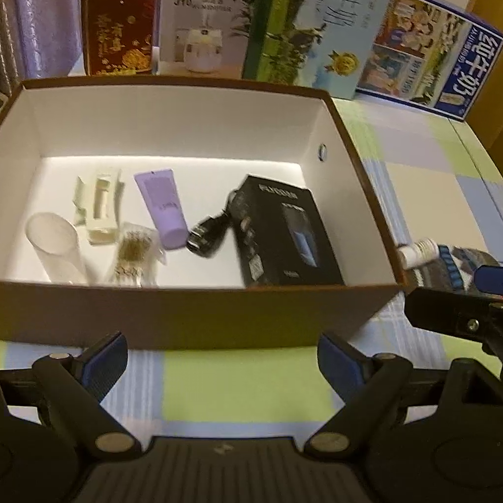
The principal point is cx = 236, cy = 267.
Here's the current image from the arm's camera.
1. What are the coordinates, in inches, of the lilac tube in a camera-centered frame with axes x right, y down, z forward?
(-2.8, -2.7, 15.3)
